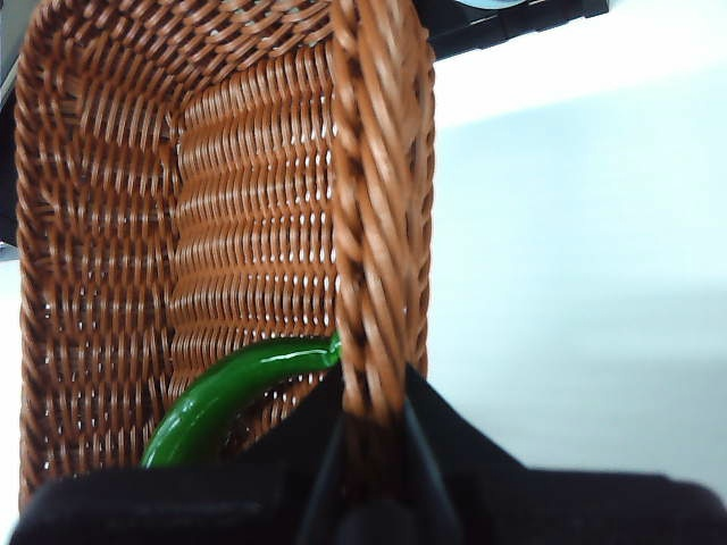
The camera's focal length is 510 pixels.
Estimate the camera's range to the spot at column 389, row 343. 10.5 cm
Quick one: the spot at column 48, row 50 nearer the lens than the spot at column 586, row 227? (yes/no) Yes
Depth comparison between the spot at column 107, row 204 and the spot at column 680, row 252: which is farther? The spot at column 680, row 252
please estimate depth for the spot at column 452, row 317 33.1 cm
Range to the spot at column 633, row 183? 30.3 cm
